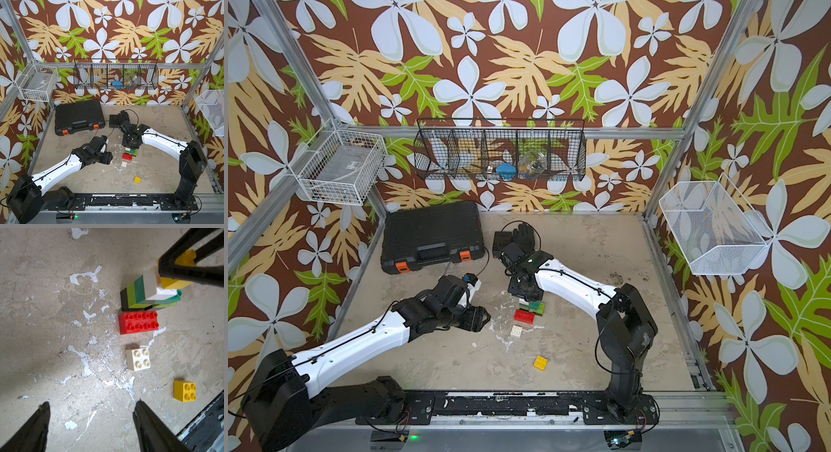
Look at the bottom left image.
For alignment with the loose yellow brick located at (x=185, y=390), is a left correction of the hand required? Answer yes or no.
No.
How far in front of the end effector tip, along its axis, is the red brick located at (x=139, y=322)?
The remaining forward travel before the fingers are even with the red brick located at (x=139, y=322) is 130 millimeters.
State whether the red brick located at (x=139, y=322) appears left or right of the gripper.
Aligning the TCP with the red brick located at (x=139, y=322) requires a shift to the right.
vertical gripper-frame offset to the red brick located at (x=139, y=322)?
Viewed through the wrist-mounted camera, the red brick located at (x=139, y=322) is displaced vertically from the gripper's boresight by 16 millimeters up.
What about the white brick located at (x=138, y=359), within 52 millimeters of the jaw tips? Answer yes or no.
No.
